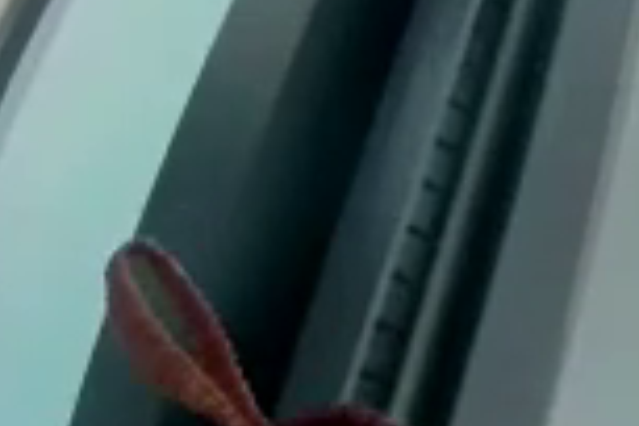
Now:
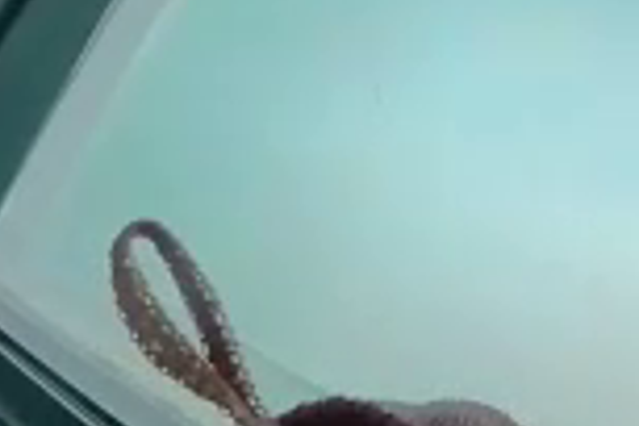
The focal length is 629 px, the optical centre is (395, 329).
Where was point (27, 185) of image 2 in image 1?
out of view
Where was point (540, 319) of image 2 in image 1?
out of view
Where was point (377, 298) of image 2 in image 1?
out of view
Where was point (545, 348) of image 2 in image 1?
out of view
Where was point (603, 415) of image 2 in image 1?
out of view
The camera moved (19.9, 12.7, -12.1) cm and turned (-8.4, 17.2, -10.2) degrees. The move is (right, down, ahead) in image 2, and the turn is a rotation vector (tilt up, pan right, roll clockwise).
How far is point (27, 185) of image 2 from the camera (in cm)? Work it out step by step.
Same point in image 1: out of view, so can't triangulate
Estimated depth: about 34.2 cm
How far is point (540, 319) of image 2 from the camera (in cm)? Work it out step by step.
Same point in image 1: out of view, so can't triangulate
Estimated depth: about 20.4 cm
